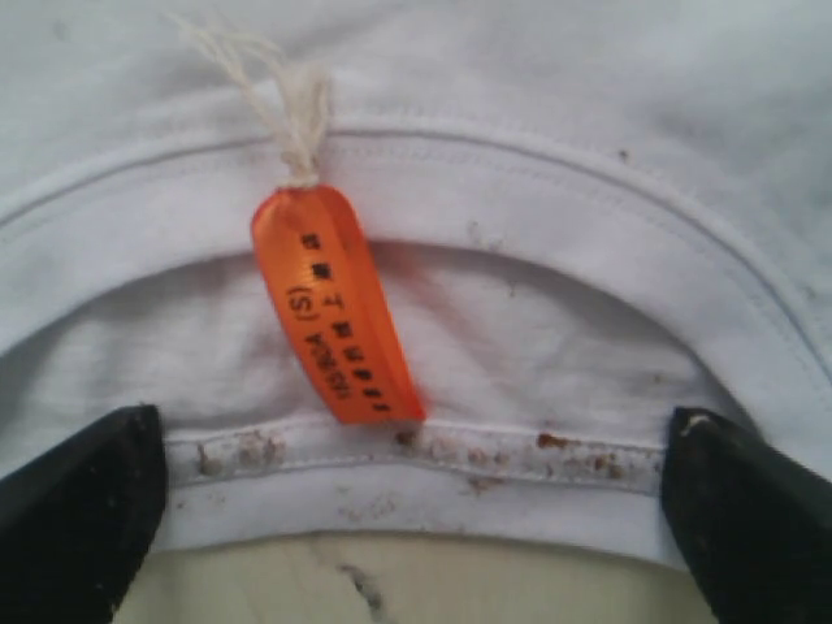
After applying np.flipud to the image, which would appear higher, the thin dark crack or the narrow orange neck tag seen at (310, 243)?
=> the thin dark crack
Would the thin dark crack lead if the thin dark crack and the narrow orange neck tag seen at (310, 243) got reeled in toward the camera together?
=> no
